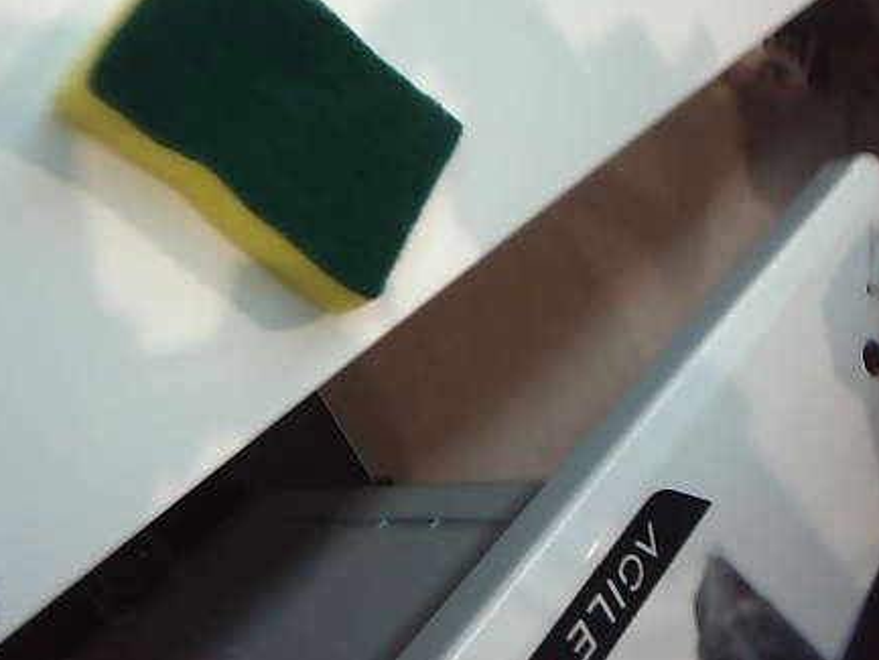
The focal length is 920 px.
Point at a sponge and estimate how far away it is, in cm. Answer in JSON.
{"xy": [271, 98], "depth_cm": 25.6}
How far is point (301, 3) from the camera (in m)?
0.267
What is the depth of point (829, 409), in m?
0.449
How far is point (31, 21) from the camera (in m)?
0.247
